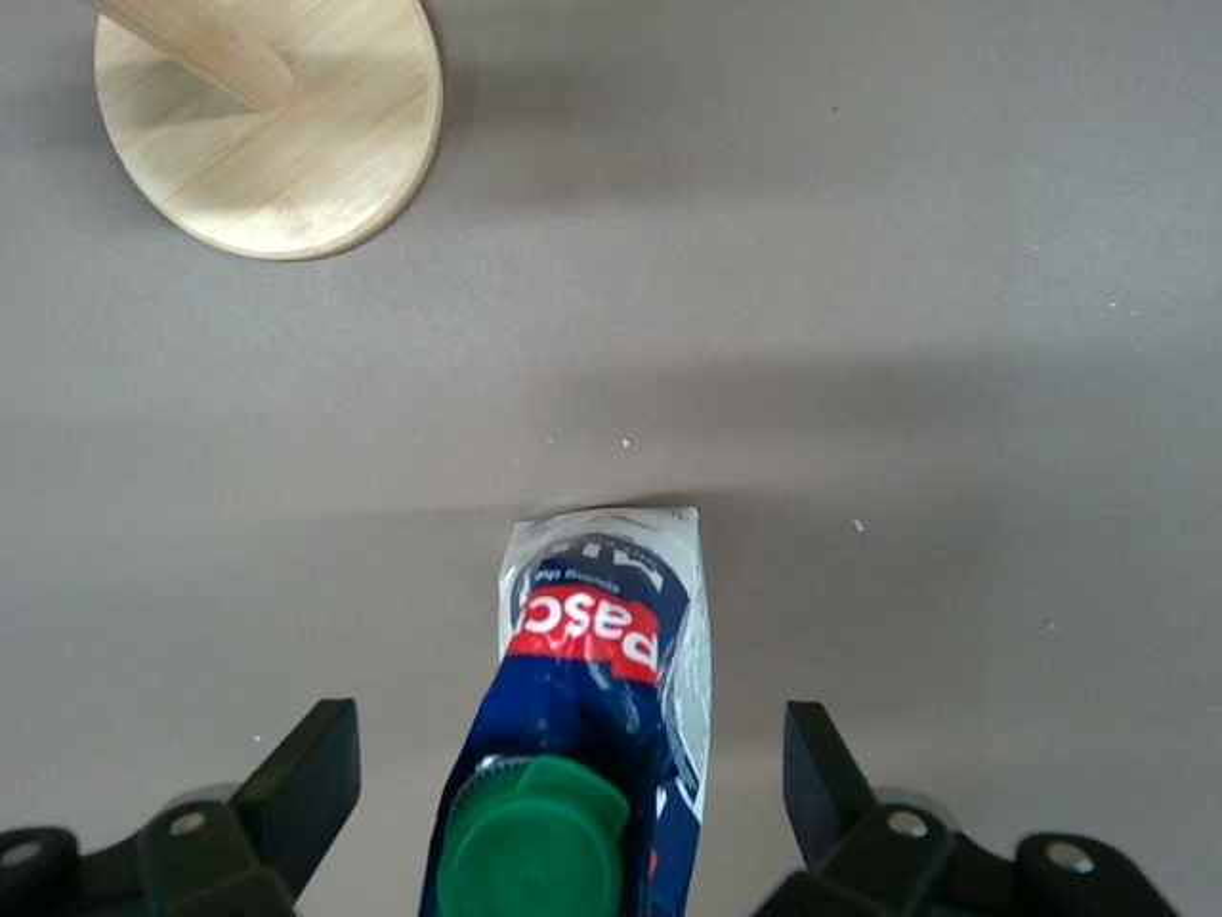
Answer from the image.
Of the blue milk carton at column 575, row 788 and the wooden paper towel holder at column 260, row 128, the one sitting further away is the wooden paper towel holder.
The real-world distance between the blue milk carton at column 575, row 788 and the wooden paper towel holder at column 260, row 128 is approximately 0.263 m.
